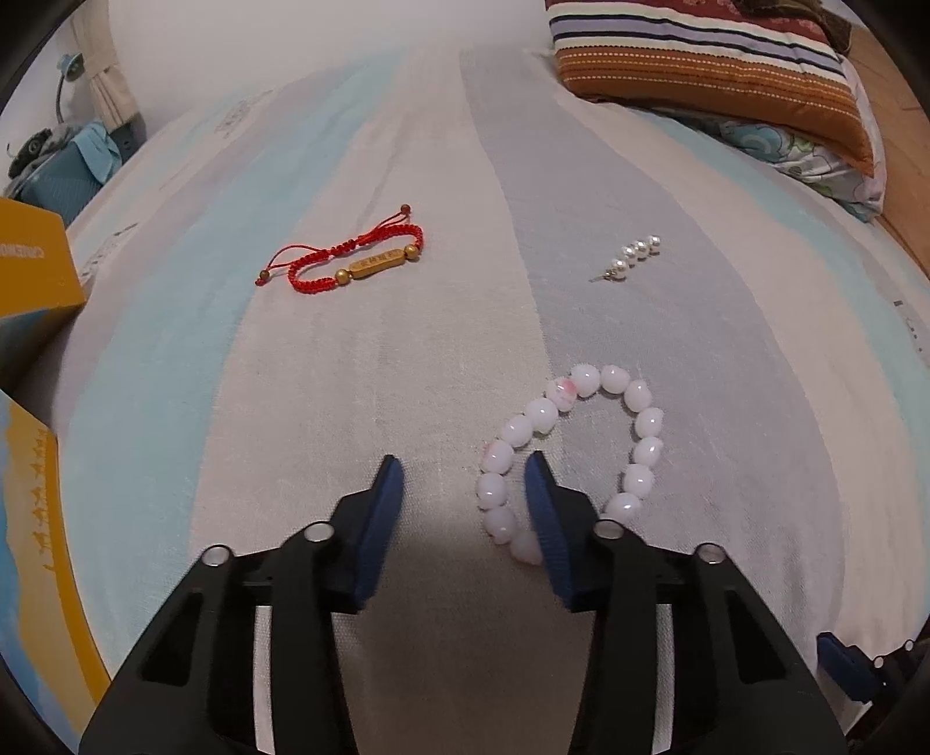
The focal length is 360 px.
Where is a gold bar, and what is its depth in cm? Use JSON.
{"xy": [392, 258], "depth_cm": 17.2}
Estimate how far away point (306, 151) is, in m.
0.32
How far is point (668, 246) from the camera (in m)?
0.19
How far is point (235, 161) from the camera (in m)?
0.36
